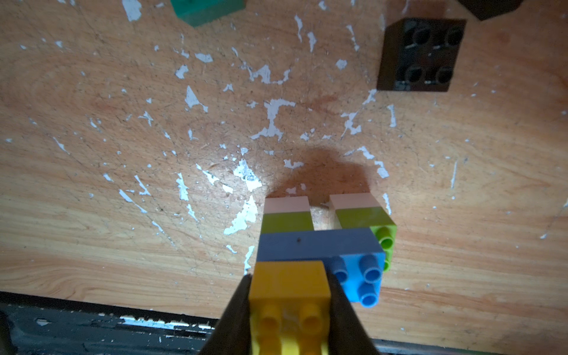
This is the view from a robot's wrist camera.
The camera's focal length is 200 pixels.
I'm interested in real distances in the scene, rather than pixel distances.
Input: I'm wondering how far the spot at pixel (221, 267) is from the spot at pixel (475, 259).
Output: 21.9cm
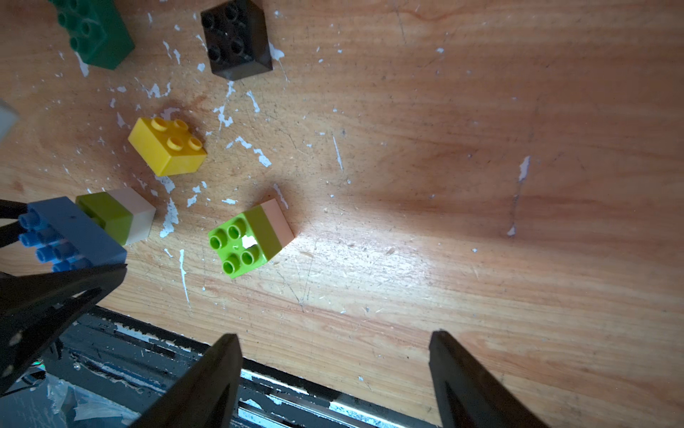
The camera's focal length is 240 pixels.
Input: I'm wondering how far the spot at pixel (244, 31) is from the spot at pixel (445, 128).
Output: 12.6cm
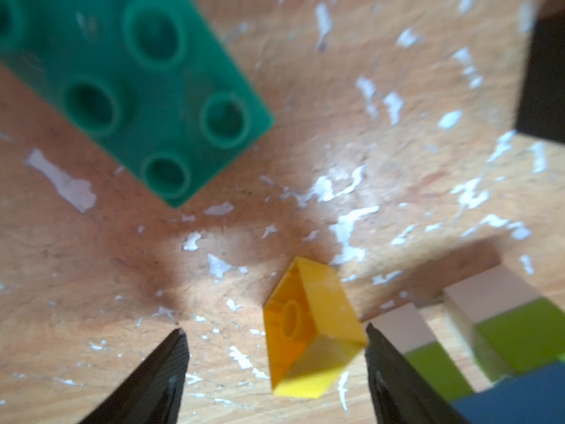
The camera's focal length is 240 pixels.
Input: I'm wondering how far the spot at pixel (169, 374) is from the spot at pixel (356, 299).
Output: 8.3cm
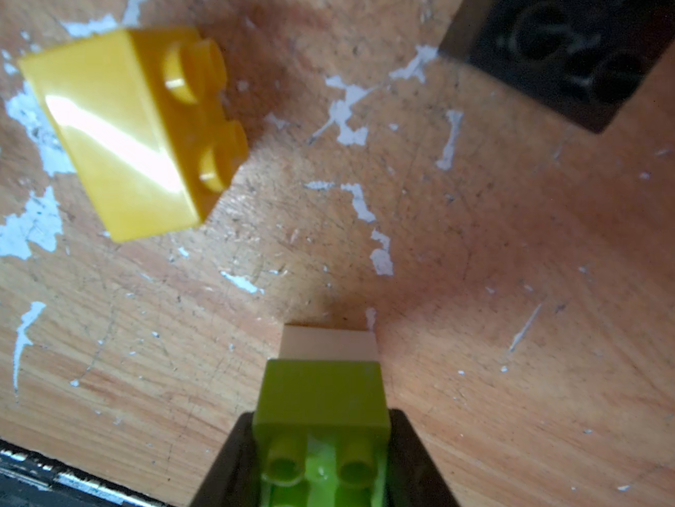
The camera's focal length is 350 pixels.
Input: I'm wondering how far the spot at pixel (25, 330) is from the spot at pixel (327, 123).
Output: 12.9cm
